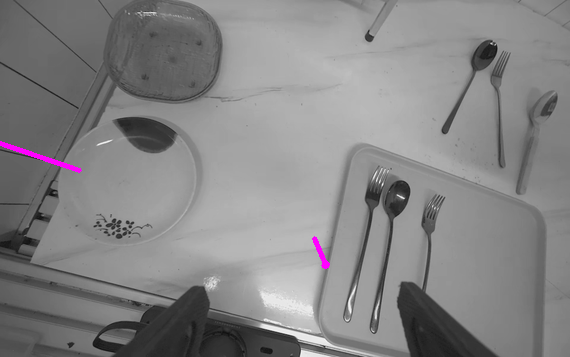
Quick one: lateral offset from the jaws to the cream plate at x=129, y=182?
Looks like 20.8 centimetres to the left.
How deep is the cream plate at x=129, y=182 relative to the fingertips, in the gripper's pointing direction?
I'd say 16.4 centimetres.
